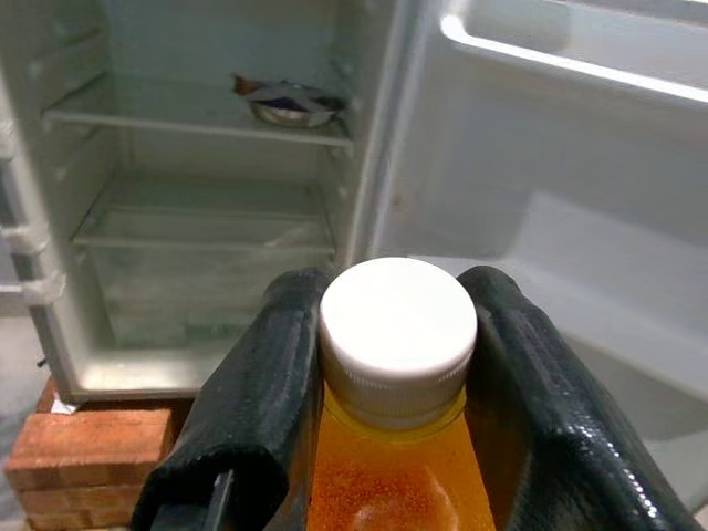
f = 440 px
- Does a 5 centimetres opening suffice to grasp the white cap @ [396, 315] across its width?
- yep
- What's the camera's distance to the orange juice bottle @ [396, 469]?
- 8.6 centimetres
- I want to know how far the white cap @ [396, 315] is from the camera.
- 7.6 centimetres
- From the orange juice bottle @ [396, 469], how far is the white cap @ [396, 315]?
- 3.3 centimetres
